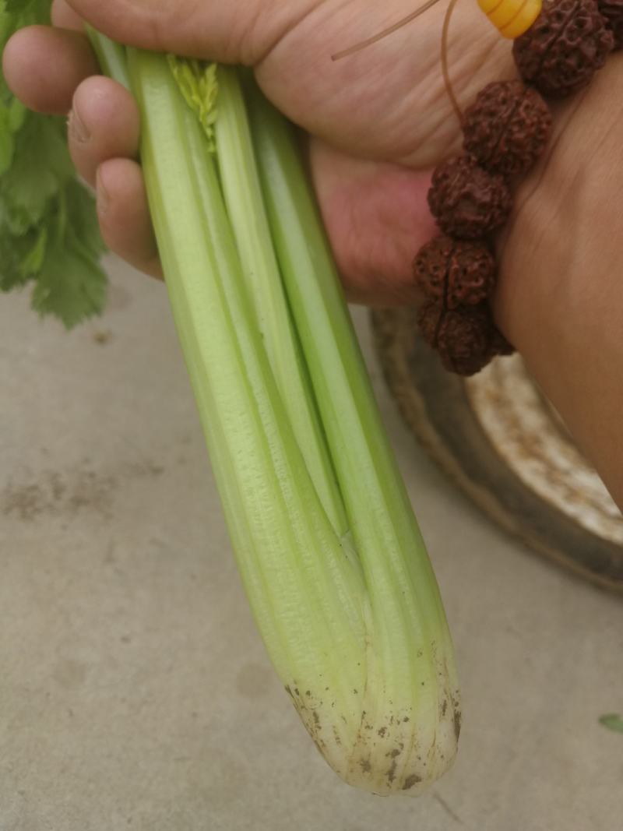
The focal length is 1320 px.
farther one between the green celery leaf near x=70, y=283 and the celery bunch ... The green celery leaf.
farther one between point x=498, y=107 and point x=156, y=505 ... Point x=156, y=505.
farther one between point x=538, y=574 and point x=617, y=223 ... Point x=538, y=574.
